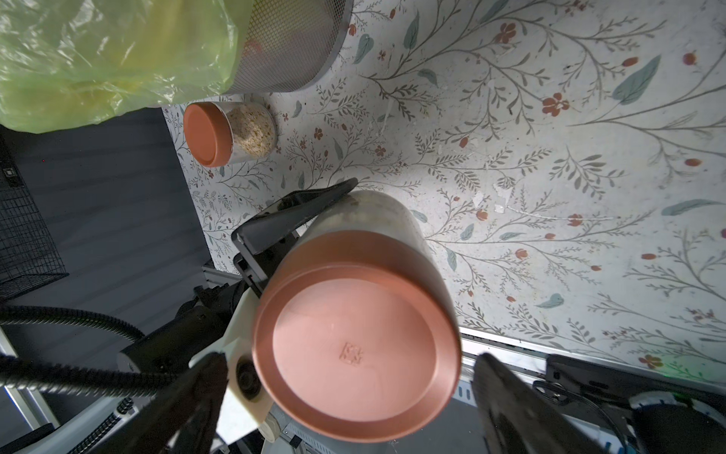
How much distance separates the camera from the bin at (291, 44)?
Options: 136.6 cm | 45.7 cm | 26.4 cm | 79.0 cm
26.4 cm

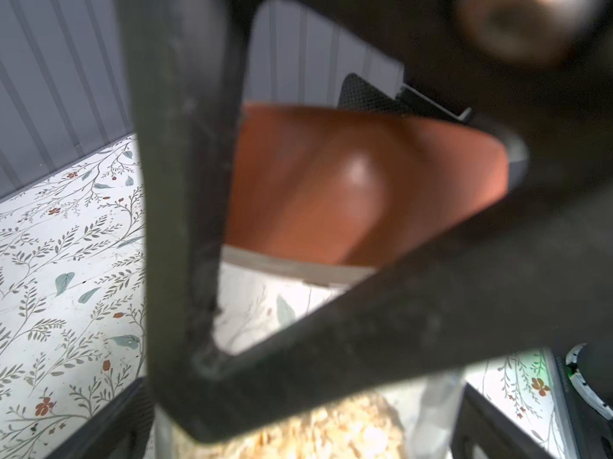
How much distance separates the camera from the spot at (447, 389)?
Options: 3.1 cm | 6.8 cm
6.8 cm

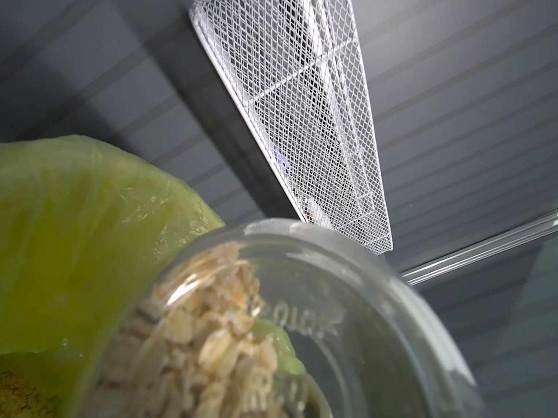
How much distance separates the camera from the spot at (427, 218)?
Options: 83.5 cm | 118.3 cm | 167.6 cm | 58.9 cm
58.9 cm

